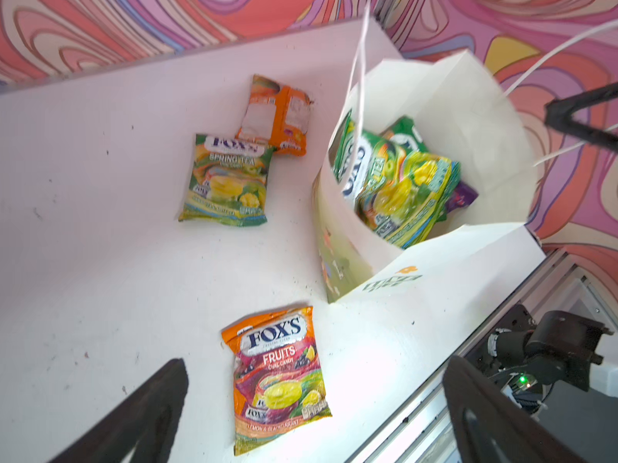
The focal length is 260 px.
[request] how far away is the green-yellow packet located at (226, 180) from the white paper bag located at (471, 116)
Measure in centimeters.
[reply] About 34.0 cm.
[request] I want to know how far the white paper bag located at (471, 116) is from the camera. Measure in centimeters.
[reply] About 28.7 cm.
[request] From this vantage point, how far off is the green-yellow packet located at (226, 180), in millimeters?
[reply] About 413 mm.
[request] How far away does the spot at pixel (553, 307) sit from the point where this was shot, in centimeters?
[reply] About 53.0 cm.
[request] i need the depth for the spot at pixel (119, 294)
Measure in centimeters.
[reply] About 36.3 cm.
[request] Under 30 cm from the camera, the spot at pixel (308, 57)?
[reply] No.
